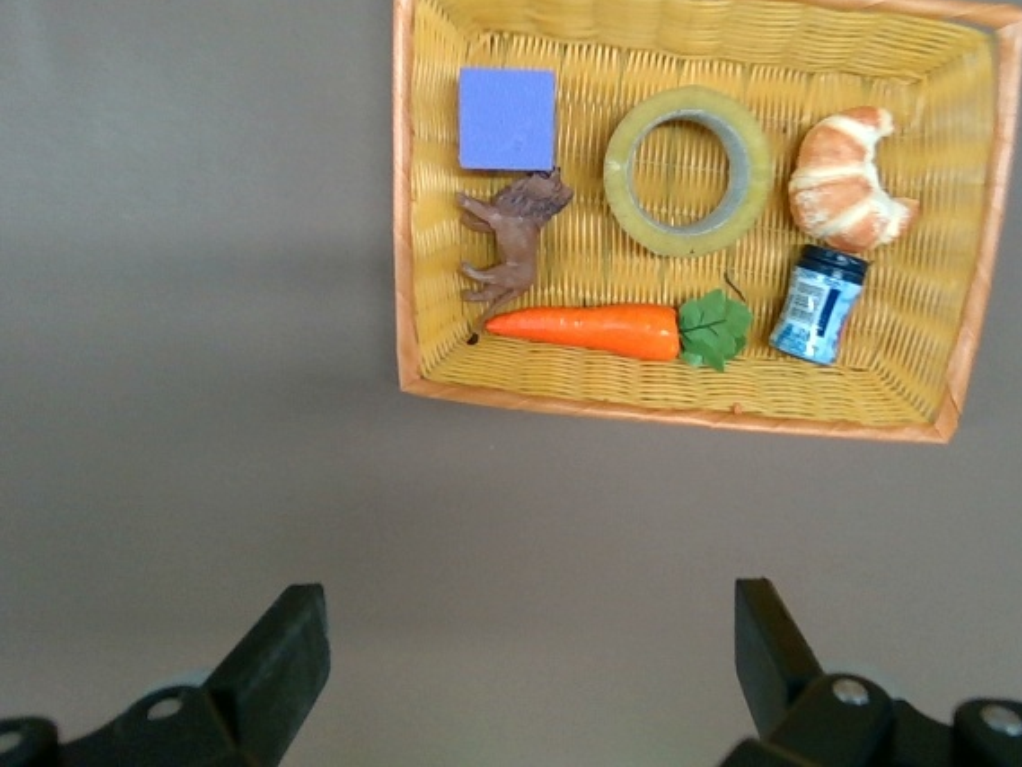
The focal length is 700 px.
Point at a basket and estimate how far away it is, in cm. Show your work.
Location: (800, 52)
Endpoints: (396, 171), (998, 227)
Apparent size = √((998 − 396)² + (227 − 171)²) = 605 px
Physical size ≈ 39.1 cm
Distance from the camera = focal length × physical size / apparent size = 700 × 39.1 / 605 = 45.2 cm
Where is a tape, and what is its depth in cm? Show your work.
Location: (704, 106)
Endpoints: (686, 87), (686, 255)
Apparent size = 255 − 87 = 168 px
Physical size ≈ 10.9 cm
Distance from the camera = focal length × physical size / apparent size = 700 × 10.9 / 168 = 45.4 cm
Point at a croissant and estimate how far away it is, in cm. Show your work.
Location: (839, 202)
Endpoints: (826, 117), (868, 250)
Apparent size = √((868 − 826)² + (250 − 117)²) = 139 px
Physical size ≈ 9.5 cm
Distance from the camera = focal length × physical size / apparent size = 700 × 9.5 / 139 = 47.8 cm
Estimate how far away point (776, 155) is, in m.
0.50
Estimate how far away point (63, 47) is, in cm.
49.4
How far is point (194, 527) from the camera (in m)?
0.57
